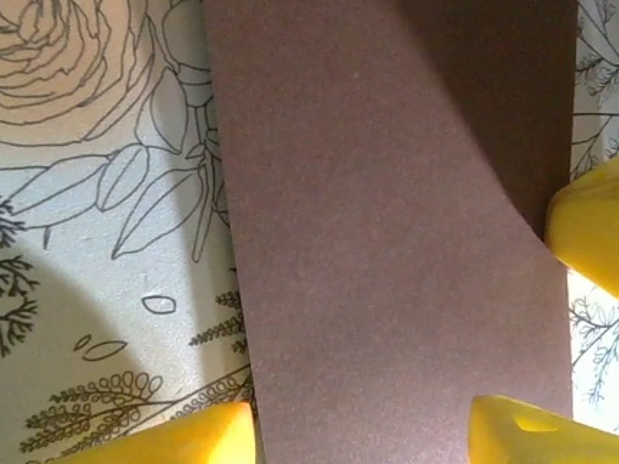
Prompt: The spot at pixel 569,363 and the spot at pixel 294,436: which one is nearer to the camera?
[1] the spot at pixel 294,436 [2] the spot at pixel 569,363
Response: 1

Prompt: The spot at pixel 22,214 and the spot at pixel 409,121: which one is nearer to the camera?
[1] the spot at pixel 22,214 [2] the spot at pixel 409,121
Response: 1

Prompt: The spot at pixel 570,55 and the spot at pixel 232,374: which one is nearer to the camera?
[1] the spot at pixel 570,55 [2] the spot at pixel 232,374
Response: 2

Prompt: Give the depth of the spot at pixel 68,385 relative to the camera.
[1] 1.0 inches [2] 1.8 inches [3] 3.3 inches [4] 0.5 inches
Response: 3

